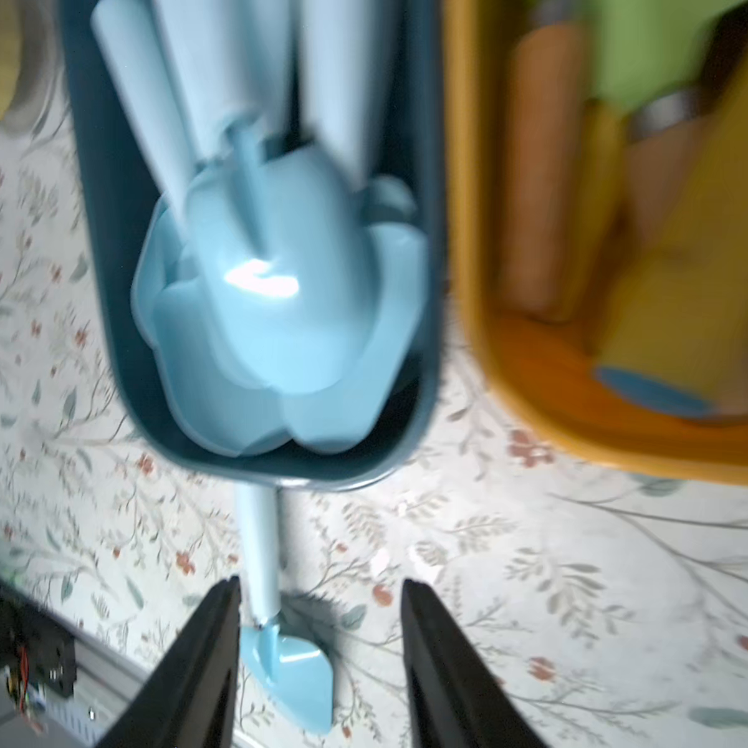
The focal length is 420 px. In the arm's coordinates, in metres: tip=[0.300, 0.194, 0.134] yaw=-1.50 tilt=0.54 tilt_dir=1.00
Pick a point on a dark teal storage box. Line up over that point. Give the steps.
Dark teal storage box: pixel (120, 188)
Going straight down, the gripper lands at: (438, 439)
Gap right in the picture ≈ -0.150 m
Gap up in the picture ≈ 0.113 m
Picture right, in the arm's axes = (cos(yaw), sin(yaw)) = (cos(-1.50), sin(-1.50)) = (0.071, -0.997)
Picture up, in the arm's axes = (-sin(yaw), cos(yaw)) = (0.997, 0.071)
Move = gap right × picture right + gap up × picture up = -0.150 × (0.071, -0.997) + 0.113 × (0.997, 0.071) = (0.102, 0.158) m
Goal = tip + move = (0.300, 0.194) + (0.102, 0.158) = (0.402, 0.352) m
Distance to move = √(0.102² + 0.158²) = 0.188 m
Lined up before the move (within 0.02 m)? 0.188 ≥ 0.02, so no
